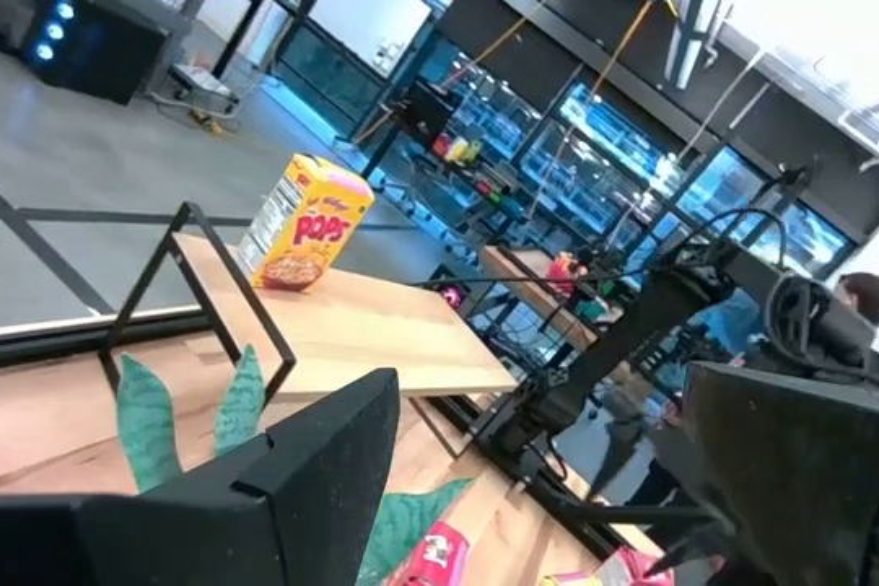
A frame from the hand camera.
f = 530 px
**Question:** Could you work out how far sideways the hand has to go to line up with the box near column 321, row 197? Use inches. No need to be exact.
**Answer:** left 6 in

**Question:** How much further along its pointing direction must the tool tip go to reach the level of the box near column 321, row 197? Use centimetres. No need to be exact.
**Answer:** ~36 cm

